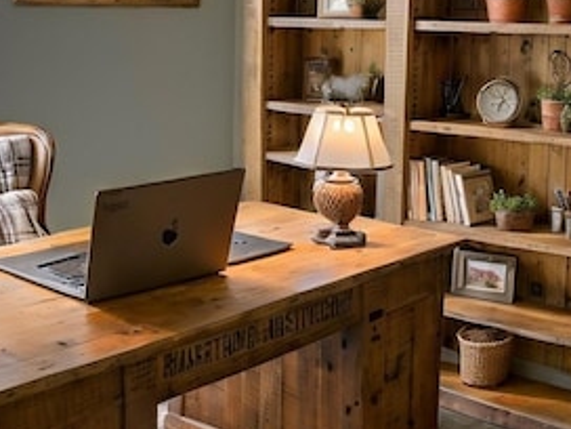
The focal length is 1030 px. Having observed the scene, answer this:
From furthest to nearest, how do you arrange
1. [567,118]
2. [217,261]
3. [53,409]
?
[567,118], [217,261], [53,409]

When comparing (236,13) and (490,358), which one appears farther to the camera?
(236,13)

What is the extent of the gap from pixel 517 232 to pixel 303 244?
1.16 meters

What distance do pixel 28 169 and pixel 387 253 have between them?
1336 millimetres

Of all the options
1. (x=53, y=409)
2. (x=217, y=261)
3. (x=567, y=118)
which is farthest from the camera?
(x=567, y=118)

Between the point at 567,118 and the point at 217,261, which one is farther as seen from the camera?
the point at 567,118

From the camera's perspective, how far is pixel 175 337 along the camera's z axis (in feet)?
7.23

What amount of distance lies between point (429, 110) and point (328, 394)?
1444 millimetres

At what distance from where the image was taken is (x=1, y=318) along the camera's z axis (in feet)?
7.45

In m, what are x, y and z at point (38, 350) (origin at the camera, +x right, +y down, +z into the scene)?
(-0.50, 0.27, 2.08)

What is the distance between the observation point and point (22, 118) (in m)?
4.03

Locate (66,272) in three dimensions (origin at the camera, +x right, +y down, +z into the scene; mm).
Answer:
(-557, 145, 2609)

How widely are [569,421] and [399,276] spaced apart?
1102 millimetres

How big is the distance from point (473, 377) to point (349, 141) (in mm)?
1399

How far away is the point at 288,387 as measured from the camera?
3114 millimetres

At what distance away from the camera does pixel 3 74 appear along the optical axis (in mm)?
3934

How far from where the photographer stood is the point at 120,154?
14.6ft

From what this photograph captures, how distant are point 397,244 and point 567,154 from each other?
1164mm

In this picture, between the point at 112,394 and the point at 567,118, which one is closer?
the point at 112,394

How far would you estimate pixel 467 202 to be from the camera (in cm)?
389

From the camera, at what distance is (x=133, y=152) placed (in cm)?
451

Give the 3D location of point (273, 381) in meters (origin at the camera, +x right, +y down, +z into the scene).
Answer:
(-0.04, 0.50, 3.15)

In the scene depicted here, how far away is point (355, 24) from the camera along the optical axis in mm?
4004
